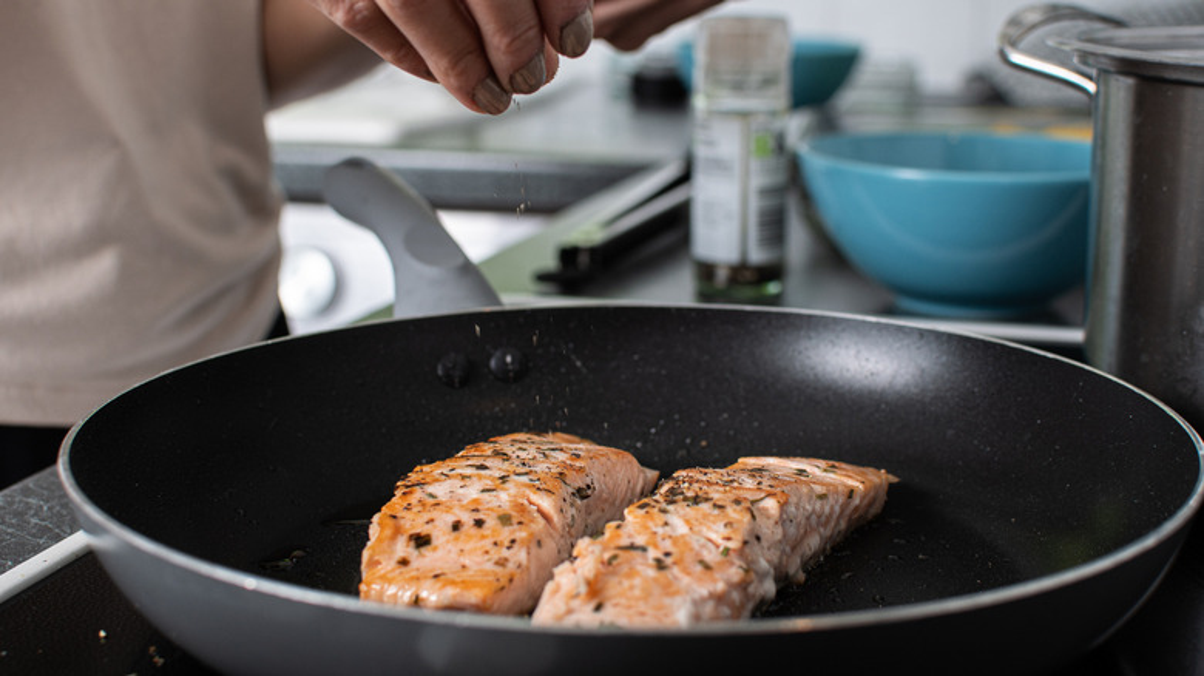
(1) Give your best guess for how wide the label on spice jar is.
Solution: Looks like 40mm.
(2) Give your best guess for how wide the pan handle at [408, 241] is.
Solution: Looks like 24mm.
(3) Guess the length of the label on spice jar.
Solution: close to 67mm
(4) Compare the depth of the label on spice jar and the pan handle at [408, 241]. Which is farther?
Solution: The label on spice jar sits farther back.
